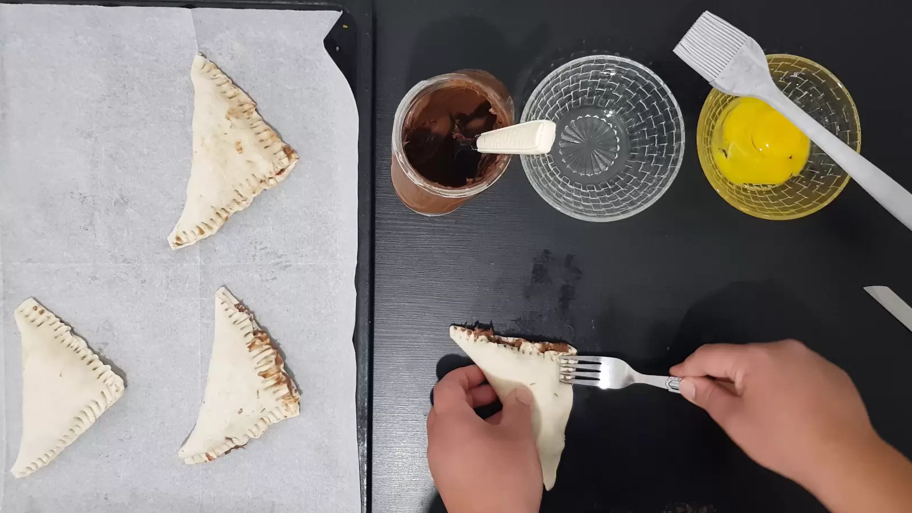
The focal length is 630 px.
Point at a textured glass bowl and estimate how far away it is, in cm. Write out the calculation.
Pixel: (605, 138)
Edges: (597, 220), (612, 56)
Size in the image = √((612 - 597)² + (220 - 56)²) = 165 px
True size ≈ 11.9 cm
Depth = focal length · true size / size in the image = 630 · 11.9 / 165 = 45.4 cm
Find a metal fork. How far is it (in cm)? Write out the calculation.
Pixel: (609, 373)
Edges: (560, 365), (679, 383)
Size in the image = √((679 - 560)² + (383 - 365)²) = 120 px
True size ≈ 8.7 cm
Depth = focal length · true size / size in the image = 630 · 8.7 / 120 = 45.7 cm
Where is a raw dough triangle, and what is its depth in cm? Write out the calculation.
Pixel: (226, 155)
Edges: (212, 233), (230, 78)
Size in the image = √((230 - 212)² + (233 - 78)²) = 156 px
True size ≈ 11.1 cm
Depth = focal length · true size / size in the image = 630 · 11.1 / 156 = 44.8 cm
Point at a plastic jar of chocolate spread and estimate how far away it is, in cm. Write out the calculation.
Pixel: (448, 141)
Edges: (417, 210), (477, 69)
Size in the image = √((477 - 417)² + (210 - 69)²) = 153 px
True size ≈ 9.8 cm
Depth = focal length · true size / size in the image = 630 · 9.8 / 153 = 40.4 cm
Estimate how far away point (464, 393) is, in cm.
44.3
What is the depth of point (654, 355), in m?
0.46
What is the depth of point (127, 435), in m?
0.45
